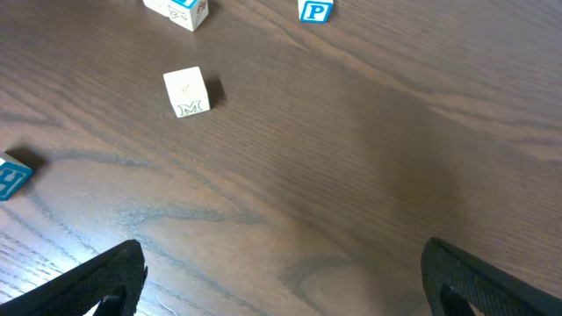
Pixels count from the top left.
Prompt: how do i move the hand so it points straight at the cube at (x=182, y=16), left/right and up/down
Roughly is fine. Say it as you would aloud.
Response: left by nine centimetres / up by eight centimetres

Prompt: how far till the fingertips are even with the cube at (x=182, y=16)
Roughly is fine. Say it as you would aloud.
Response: twenty-three centimetres

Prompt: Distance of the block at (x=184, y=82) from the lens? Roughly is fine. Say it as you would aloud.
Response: twenty-four centimetres

